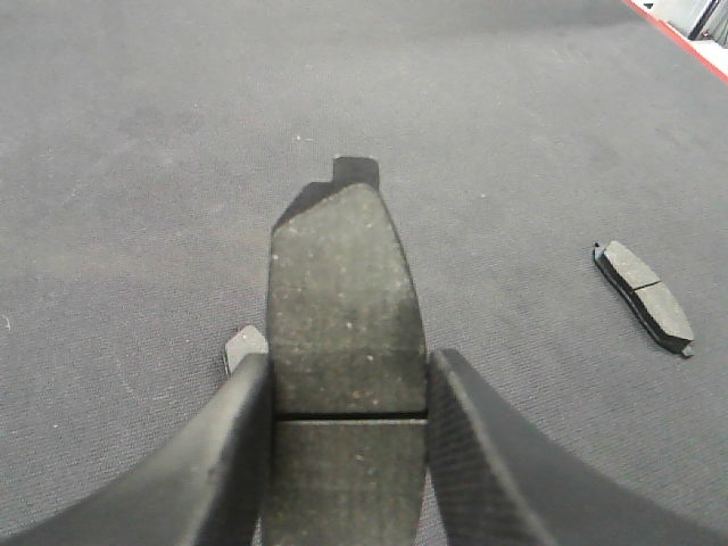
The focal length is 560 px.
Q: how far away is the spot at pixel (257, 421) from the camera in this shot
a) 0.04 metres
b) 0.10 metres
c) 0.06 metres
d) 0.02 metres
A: b)
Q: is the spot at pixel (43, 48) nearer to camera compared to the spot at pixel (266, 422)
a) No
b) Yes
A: a)
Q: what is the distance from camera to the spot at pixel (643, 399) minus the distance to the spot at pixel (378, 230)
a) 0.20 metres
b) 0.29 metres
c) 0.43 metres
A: b)
